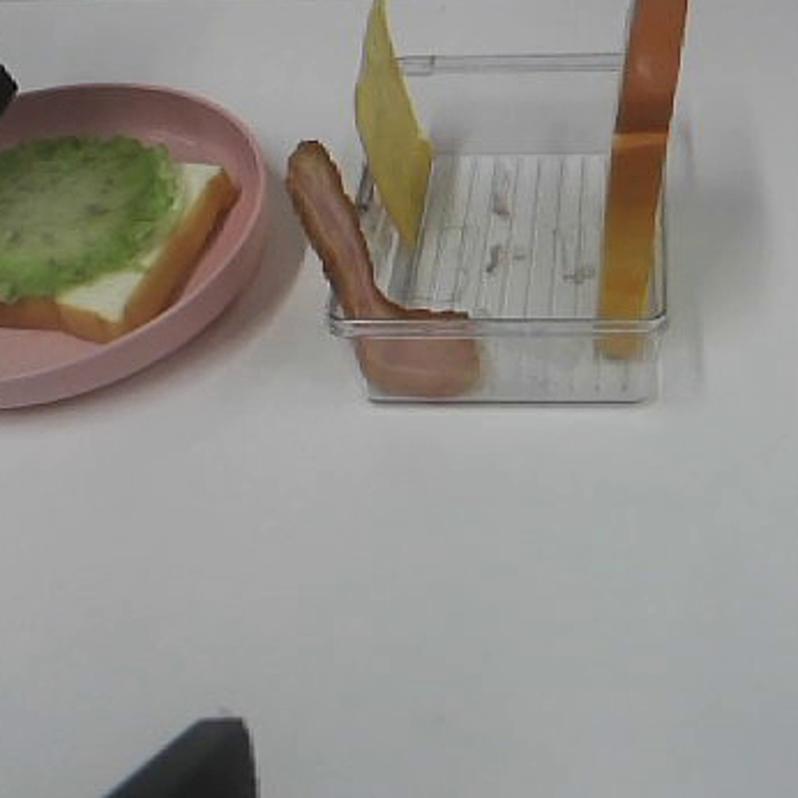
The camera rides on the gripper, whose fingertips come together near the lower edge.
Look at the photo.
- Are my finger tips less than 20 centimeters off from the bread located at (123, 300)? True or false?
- False
